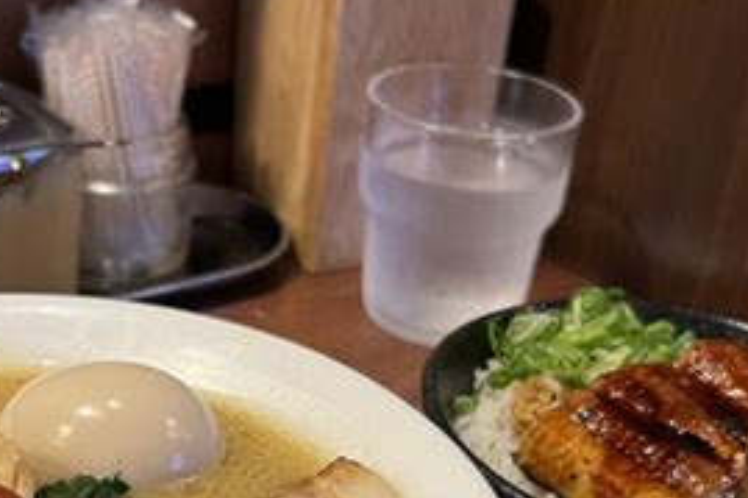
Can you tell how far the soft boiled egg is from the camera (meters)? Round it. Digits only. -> 0.53
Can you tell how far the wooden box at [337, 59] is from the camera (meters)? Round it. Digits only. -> 0.69
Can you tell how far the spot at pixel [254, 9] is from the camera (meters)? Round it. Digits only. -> 0.73
